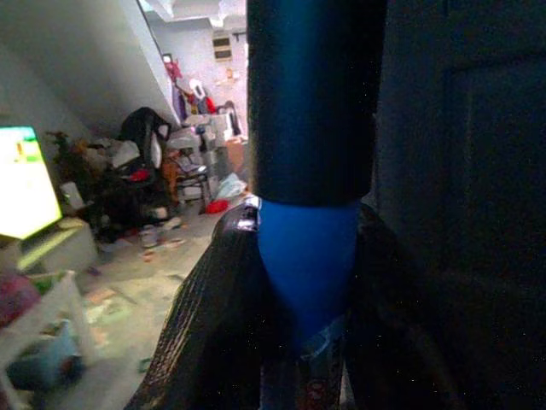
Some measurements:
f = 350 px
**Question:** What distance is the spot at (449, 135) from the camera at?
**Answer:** 0.568m.

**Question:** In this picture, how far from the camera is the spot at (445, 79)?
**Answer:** 0.547m.

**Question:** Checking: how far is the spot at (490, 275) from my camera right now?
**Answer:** 0.585m.

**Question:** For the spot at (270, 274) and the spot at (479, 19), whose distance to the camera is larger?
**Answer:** The spot at (479, 19).

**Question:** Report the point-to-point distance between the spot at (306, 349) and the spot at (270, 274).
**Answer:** 0.018m.

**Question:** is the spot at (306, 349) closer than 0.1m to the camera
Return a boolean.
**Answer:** True

